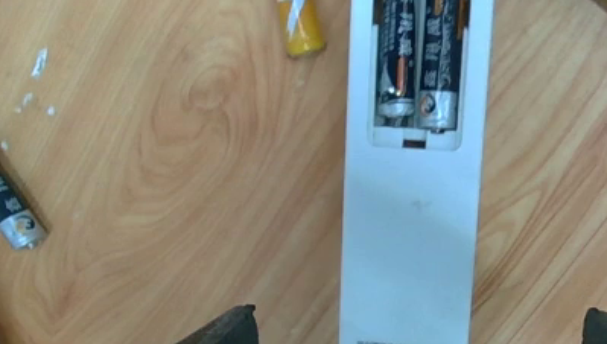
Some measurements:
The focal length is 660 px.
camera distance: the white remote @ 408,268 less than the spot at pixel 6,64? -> Yep
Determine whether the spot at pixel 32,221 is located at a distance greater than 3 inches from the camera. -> Yep
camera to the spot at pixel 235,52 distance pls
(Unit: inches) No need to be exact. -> 8
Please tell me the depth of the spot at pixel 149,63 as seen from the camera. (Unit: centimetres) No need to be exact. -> 20
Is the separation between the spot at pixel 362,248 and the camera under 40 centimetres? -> Yep
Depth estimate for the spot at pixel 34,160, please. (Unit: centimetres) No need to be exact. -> 21
